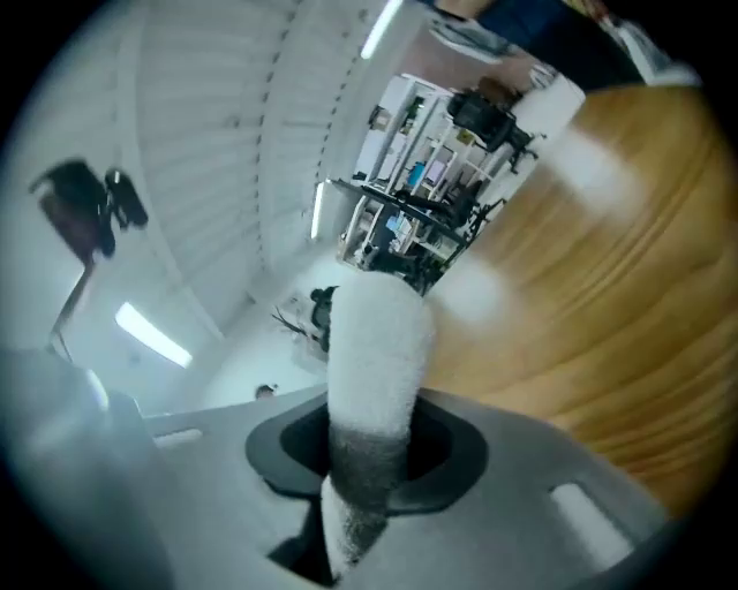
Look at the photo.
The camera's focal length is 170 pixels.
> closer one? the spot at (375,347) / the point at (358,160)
spot at (375,347)
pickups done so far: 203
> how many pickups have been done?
203 pickups
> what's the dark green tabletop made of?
it's not green, it's brown with a wood grain look
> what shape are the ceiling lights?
they're long, straight bars.
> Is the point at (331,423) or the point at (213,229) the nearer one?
point at (331,423)
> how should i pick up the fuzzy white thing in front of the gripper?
close the gripper gently around its sides so you don't squash it.
